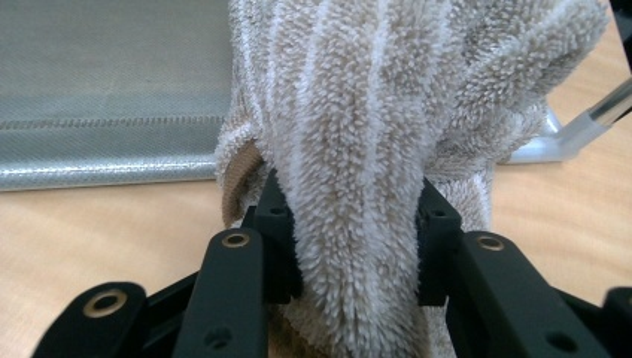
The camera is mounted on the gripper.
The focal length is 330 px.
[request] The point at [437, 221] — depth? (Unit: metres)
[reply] 0.072 metres
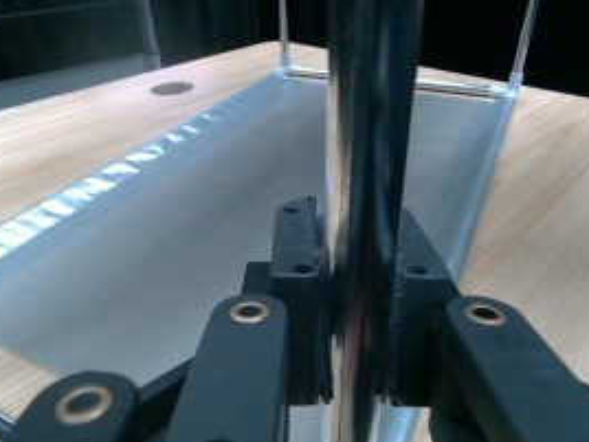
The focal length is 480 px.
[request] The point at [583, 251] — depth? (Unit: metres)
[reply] 0.272 metres
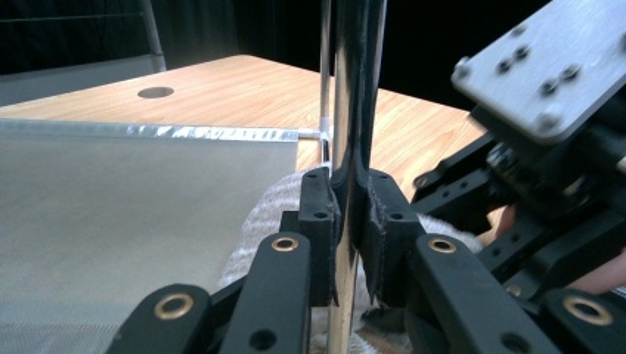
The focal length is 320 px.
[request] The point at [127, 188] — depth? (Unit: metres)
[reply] 0.277 metres
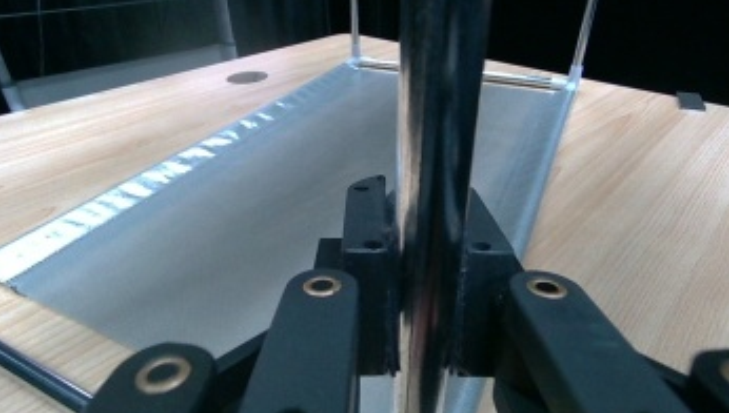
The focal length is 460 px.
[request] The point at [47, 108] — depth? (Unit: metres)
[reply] 0.476 metres
